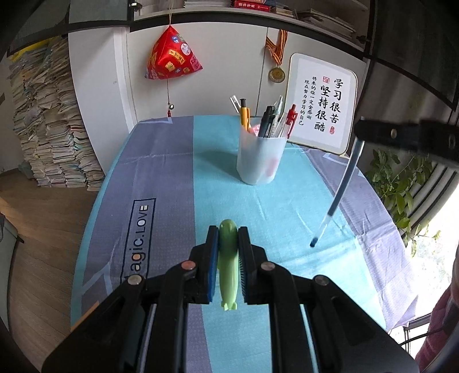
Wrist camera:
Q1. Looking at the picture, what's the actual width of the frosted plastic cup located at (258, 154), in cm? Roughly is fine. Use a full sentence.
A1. The width of the frosted plastic cup located at (258, 154) is 7 cm.

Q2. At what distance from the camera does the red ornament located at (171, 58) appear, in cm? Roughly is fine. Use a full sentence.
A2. The estimated depth of the red ornament located at (171, 58) from the camera is 39 cm.

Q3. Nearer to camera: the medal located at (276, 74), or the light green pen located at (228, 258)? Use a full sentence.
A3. Of the medal located at (276, 74) and the light green pen located at (228, 258), the one in front from the camera's view is the light green pen.

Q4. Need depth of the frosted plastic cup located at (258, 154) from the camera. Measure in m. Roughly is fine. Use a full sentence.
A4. The frosted plastic cup located at (258, 154) sits 0.25 m from the camera.

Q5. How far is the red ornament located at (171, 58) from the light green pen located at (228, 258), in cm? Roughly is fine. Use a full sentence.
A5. The segment joining the red ornament located at (171, 58) and the light green pen located at (228, 258) has a length of 53 cm.

